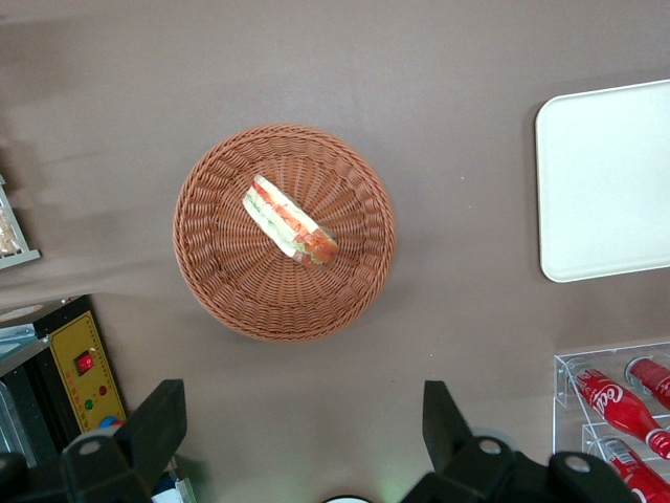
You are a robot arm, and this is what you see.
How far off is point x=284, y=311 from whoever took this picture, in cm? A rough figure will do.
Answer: around 60 centimetres
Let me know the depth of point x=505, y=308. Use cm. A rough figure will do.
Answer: around 62 centimetres
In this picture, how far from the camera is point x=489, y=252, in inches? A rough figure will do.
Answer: around 24 inches
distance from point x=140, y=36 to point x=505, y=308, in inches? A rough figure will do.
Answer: around 25 inches
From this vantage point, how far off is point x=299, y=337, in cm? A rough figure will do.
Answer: around 56 centimetres
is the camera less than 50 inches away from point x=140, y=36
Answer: yes
